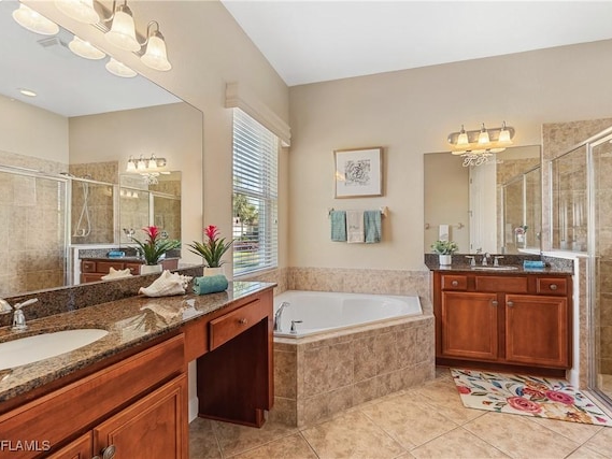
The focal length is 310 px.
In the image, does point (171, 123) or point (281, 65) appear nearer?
point (171, 123)

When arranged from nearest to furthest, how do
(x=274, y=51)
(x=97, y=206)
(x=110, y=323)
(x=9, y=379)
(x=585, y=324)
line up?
(x=9, y=379) → (x=110, y=323) → (x=97, y=206) → (x=585, y=324) → (x=274, y=51)

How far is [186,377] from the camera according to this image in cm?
116

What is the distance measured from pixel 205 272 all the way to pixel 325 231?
174 cm

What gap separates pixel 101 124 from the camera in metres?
1.43

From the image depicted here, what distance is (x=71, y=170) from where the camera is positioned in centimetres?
129

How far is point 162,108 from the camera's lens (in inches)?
69.1

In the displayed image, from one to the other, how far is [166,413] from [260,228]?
204 centimetres

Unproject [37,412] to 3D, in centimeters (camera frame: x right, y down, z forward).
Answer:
(-56, 38, 68)

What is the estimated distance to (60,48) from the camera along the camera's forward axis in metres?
1.29

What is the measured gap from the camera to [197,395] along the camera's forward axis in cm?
202

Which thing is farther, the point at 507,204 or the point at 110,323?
the point at 507,204

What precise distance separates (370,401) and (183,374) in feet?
4.85

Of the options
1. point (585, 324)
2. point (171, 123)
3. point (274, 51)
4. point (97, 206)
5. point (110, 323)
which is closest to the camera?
point (110, 323)

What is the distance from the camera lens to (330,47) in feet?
9.12

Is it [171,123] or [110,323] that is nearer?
[110,323]

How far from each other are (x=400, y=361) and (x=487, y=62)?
111 inches

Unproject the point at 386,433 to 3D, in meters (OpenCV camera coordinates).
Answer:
(0.47, 1.18, 1.79)

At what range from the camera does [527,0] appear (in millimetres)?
2172

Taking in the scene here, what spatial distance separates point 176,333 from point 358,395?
1470mm

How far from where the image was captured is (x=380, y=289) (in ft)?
10.4

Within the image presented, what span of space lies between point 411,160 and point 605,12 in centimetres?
177

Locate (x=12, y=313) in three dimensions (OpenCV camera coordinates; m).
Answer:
(-0.95, 0.27, 1.07)
